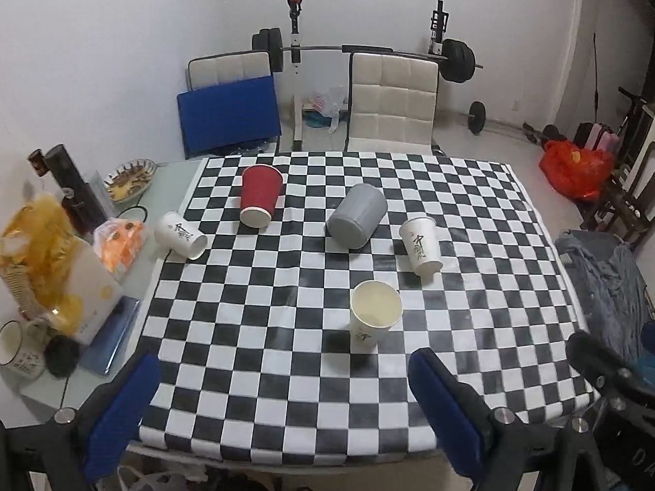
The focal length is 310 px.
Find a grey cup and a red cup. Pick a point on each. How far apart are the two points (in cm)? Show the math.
Grey cup: at (356, 223), depth: about 51.5 cm
Red cup: at (258, 203), depth: about 58.7 cm
Difference in the image plane: about 17.6 cm
Depth difference = 58.7 - 51.5 = 7.2 cm
Total distance = sqrt(difference in the image plane^2 + depth difference^2) = sqrt(17.6^2 + 7.2^2) = 19.0 cm
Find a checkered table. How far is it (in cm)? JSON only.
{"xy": [260, 372], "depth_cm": 44.6}
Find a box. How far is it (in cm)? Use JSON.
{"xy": [96, 287], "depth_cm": 47.1}
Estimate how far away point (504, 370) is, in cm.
39.5
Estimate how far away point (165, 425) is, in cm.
40.0
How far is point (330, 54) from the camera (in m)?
1.922
